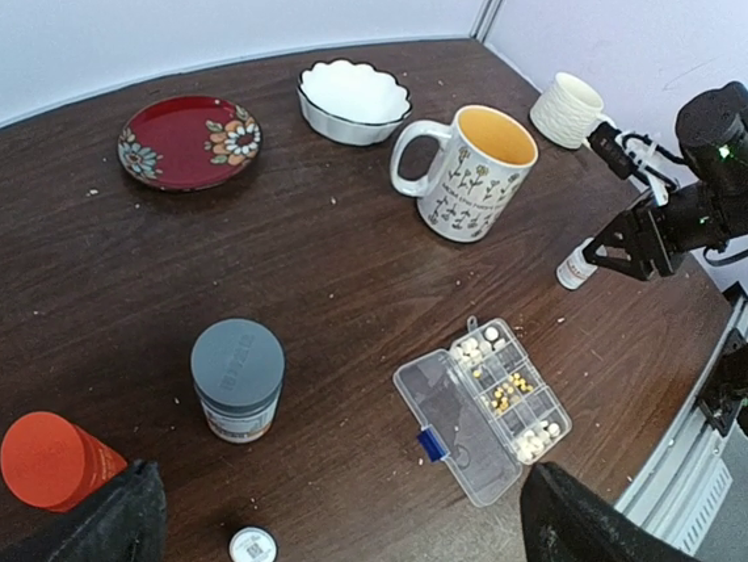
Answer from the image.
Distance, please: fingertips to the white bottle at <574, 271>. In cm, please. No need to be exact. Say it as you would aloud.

forty-three centimetres

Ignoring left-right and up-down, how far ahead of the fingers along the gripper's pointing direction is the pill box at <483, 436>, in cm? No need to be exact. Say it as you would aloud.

nineteen centimetres

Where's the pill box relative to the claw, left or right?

right

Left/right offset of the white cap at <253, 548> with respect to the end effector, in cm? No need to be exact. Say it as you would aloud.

five centimetres left

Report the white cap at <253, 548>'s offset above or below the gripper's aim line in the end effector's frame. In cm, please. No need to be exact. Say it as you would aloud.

sixteen centimetres down

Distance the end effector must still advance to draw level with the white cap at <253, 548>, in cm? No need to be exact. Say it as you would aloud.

seven centimetres

